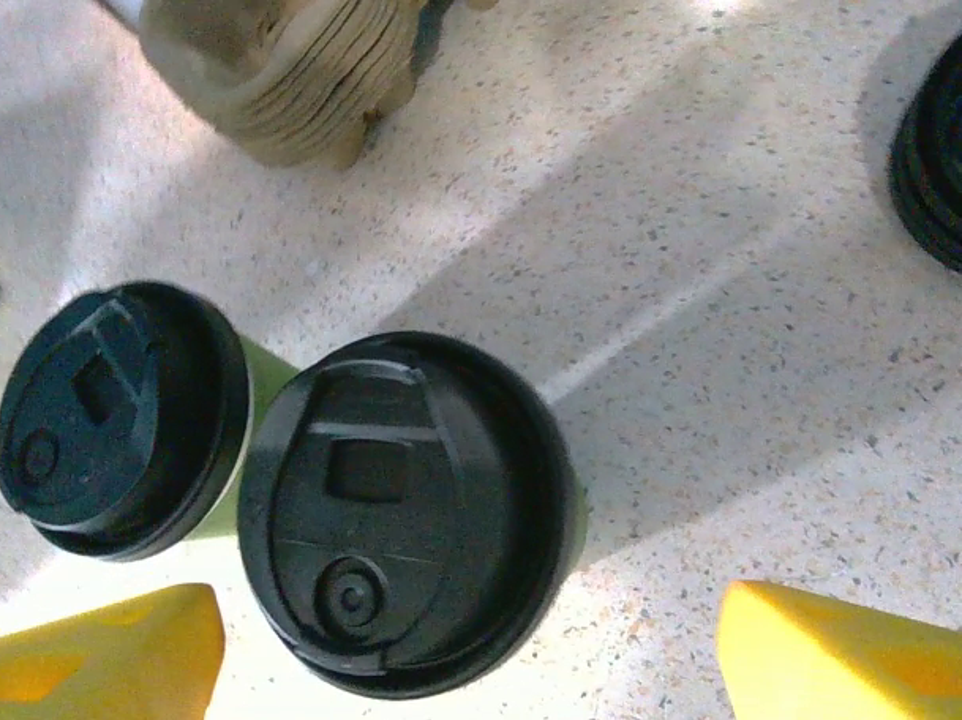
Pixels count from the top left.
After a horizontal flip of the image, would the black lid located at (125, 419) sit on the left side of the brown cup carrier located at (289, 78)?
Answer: no
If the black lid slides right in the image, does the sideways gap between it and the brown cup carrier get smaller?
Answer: yes
